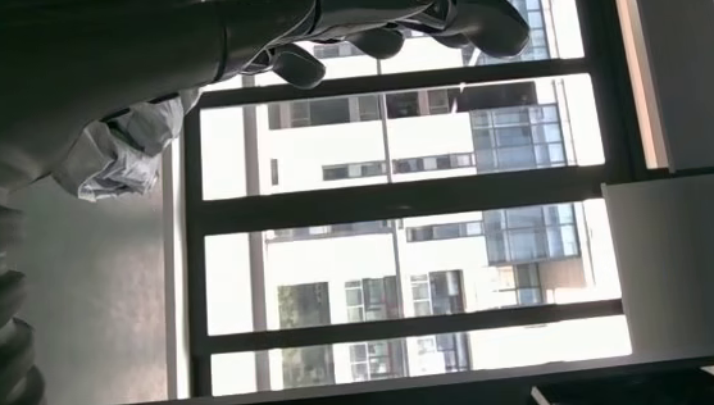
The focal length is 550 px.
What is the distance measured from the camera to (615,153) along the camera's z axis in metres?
1.925

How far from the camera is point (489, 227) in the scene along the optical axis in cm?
195.0

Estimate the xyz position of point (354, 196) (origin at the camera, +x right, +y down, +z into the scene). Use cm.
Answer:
(-0.7, -2.2, 197.2)

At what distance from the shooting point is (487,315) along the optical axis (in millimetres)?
1902

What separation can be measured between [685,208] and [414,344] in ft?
3.371

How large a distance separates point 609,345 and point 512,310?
1.149 ft

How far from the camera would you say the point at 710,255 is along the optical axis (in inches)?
68.49

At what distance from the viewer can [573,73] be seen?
6.544 feet

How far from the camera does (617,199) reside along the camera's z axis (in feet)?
5.971

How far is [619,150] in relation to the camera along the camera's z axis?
1.926 m

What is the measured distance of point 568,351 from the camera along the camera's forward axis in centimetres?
187.4

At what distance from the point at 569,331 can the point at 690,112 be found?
2.912 feet

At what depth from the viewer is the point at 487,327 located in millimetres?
1906

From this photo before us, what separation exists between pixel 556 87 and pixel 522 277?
2.350 feet

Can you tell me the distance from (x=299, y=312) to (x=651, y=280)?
3.886 ft

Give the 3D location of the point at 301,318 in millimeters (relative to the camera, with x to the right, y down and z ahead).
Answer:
(-189, 402, 1959)

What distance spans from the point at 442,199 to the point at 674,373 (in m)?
1.616

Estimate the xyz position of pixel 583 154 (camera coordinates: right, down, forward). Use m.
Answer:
(0.827, -0.175, 1.954)
